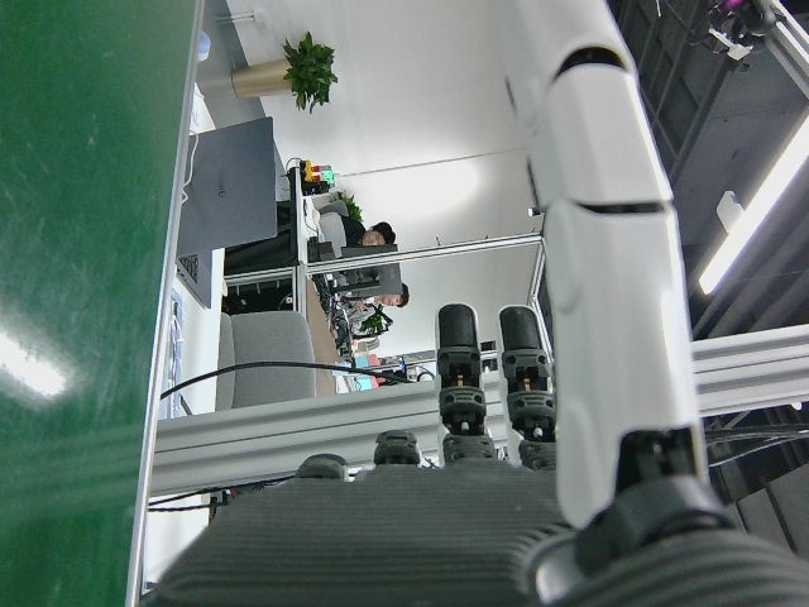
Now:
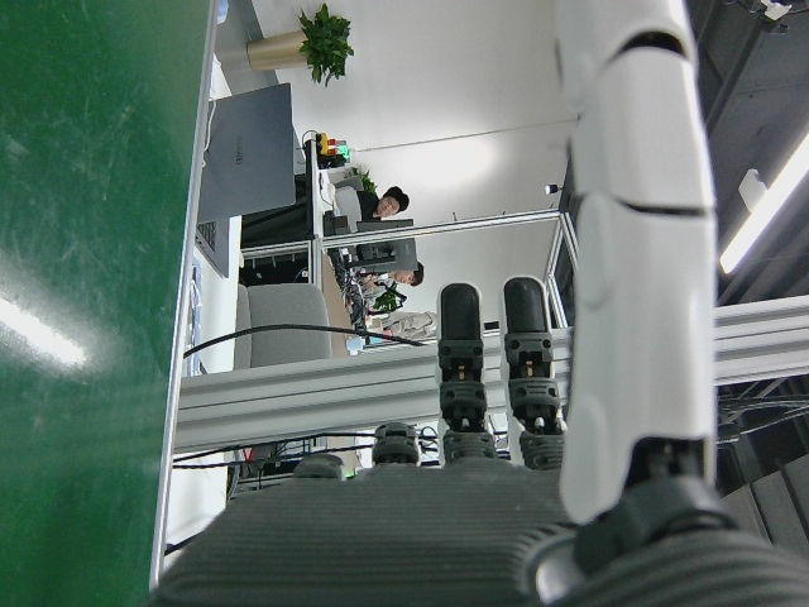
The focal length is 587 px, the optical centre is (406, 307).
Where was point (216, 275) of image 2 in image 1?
[199, 306]
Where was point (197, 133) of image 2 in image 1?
[176, 179]
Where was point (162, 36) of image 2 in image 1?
[141, 87]
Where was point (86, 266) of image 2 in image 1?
[62, 323]
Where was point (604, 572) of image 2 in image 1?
on the gripper
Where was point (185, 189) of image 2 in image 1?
[163, 235]
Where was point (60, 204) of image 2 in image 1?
[35, 265]
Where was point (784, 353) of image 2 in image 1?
[754, 386]
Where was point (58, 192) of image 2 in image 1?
[34, 254]
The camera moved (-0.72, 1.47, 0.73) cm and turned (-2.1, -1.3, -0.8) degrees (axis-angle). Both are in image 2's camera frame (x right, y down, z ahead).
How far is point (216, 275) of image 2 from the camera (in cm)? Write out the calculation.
Same point in image 1: (199, 306)
Lens distortion: small
Corrected for the turn = (199, 306) rotated by (2.1, 1.3, 0.8) degrees = (214, 282)
Shift in y = 282 - 275 = 7 px, too small to triangulate
Depth ≈ 126.0 cm
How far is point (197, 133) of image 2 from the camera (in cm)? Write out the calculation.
Same point in image 1: (176, 179)
Lens distortion: small
Corrected for the turn = (176, 179) rotated by (2.1, 1.3, 0.8) degrees = (191, 154)
Shift in y = 154 - 133 = 21 px
Pixels from centre = 154 - 307 = -153 px
Depth = (focal length · move down - pixels from centre · move ahead) / shift = (587 · 1.47 - (-153) · 0.73) / 21 = (862.89 - (-111.69)) / 21 = 974.58 / 21 = 46.4 cm
